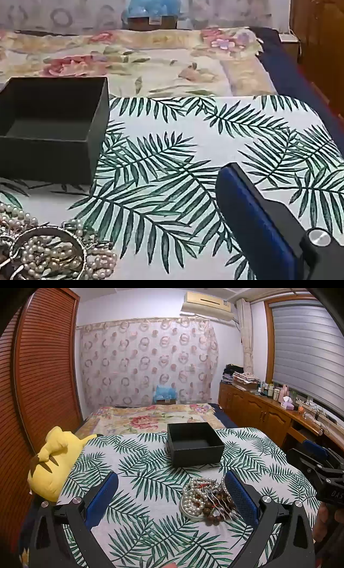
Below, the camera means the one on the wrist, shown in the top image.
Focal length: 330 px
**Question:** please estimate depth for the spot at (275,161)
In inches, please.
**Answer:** around 14.0 in

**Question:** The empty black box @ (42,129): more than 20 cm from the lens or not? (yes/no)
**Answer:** yes

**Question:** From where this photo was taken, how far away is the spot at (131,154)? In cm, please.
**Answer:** around 36.3 cm

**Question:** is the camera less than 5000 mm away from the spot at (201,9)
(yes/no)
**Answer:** yes

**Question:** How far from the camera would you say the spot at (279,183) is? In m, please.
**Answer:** around 0.329 m

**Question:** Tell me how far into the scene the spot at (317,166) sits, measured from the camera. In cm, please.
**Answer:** around 34.6 cm

